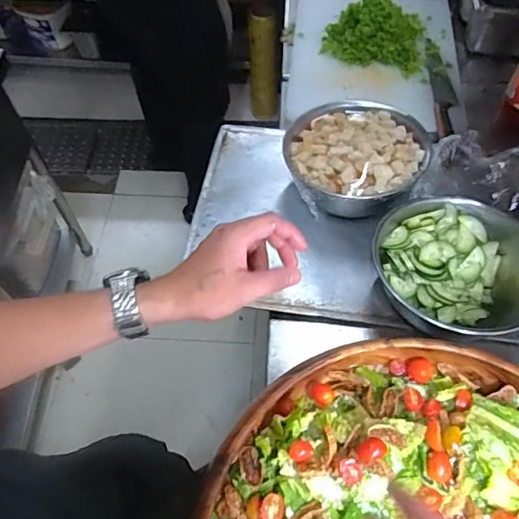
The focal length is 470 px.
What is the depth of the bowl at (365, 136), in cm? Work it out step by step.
Edges: (282, 156), (430, 156)
True size ≈ 21.1 cm
Size in the image = 430 - 282 = 148 px
Depth = focal length · true size / size in the image = 470 · 21.1 / 148 = 67.0 cm
